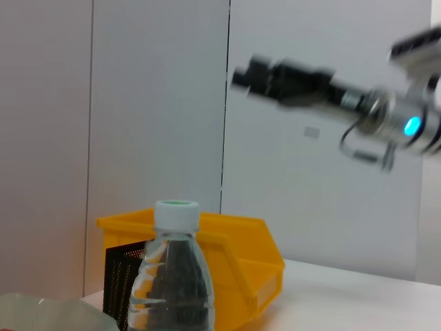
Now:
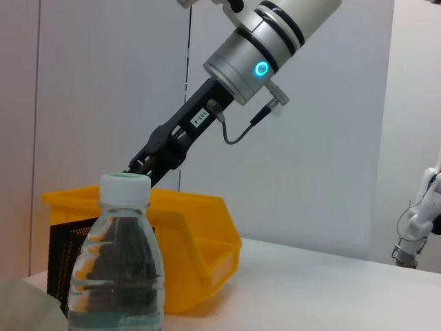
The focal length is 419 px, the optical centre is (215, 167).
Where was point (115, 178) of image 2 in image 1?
[168, 205]
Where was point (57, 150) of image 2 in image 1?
[108, 177]
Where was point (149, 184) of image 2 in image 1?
[198, 210]
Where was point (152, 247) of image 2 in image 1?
[202, 268]
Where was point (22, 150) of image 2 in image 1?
[77, 178]
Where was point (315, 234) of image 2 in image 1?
[360, 255]
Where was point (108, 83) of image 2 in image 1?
[153, 112]
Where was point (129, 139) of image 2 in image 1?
[173, 164]
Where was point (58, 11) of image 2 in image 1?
[108, 49]
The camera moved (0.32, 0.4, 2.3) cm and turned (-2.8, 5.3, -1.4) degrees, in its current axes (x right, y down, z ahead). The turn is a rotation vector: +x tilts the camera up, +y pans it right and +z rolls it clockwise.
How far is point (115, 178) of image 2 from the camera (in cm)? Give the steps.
In image 1: (168, 205)
Lens distortion: small
Without the rotation = (168, 205) rotated by (2.8, -5.3, 1.4) degrees = (128, 183)
Parallax in x = 128 - 115 = 13 px
Pixels from centre = 128 - 215 = -87 px
Depth = (focal length * move right - pixels from centre * move ahead) / parallax = (419 * 0.32 - (-87) * 2.3) / 13 = (134.08 - (-200.1)) / 13 = 334.18 / 13 = 25.7 cm
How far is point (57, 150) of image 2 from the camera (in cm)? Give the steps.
In image 1: (108, 177)
Lens distortion: small
Without the rotation = (108, 177) rotated by (2.8, -5.3, 1.4) degrees = (66, 153)
Parallax in x = 66 - 57 = 9 px, too small to triangulate
Depth by eye: about 60.2 cm
